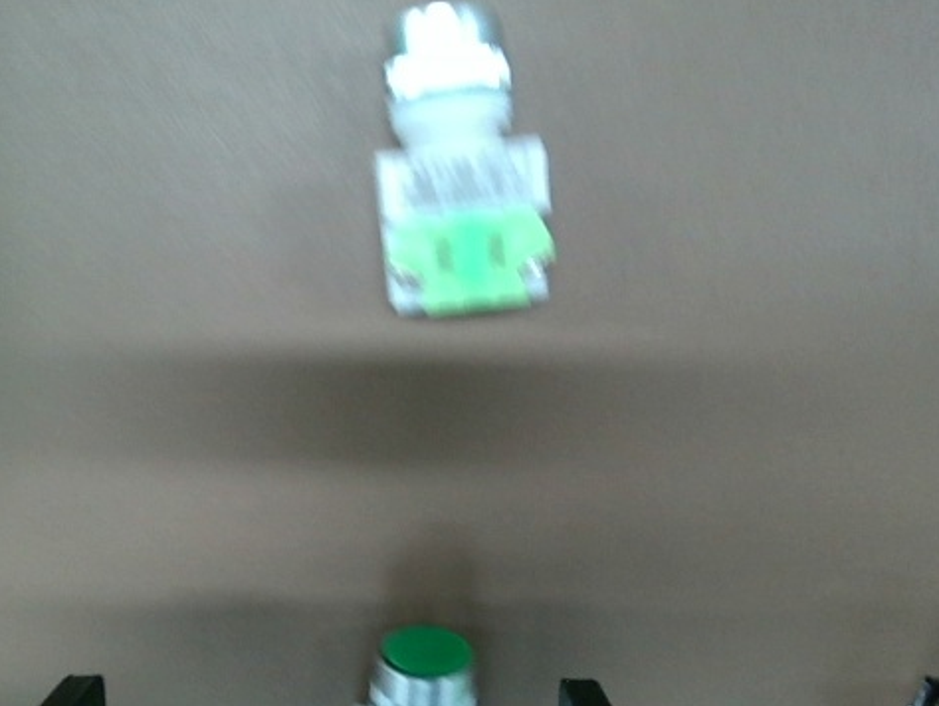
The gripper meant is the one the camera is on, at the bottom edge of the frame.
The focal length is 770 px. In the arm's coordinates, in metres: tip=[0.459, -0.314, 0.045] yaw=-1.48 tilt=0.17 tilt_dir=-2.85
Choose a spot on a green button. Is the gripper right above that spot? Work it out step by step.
Green button: pixel (422, 649)
Where the gripper would land: (339, 574)
Offset right in the picture ~ 0.023 m
Offset up in the picture ~ -0.017 m
Picture right, in the arm's axes = (cos(yaw), sin(yaw)) = (cos(-1.48), sin(-1.48)) = (0.091, -0.996)
Picture up, in the arm's axes = (-sin(yaw), cos(yaw)) = (0.996, 0.091)
Move = offset right * picture right + offset up * picture up = 0.023 * (0.091, -0.996) + (-0.017) * (0.996, 0.091) = (-0.015, -0.024) m
Goal = tip + move = (0.459, -0.314) + (-0.015, -0.024) = (0.444, -0.338) m
Distance to move = sqrt((-0.015)**2 + (-0.024)**2) = 0.028 m
Lined up (within 0.02 m)? 0.028 >= 0.02, so no
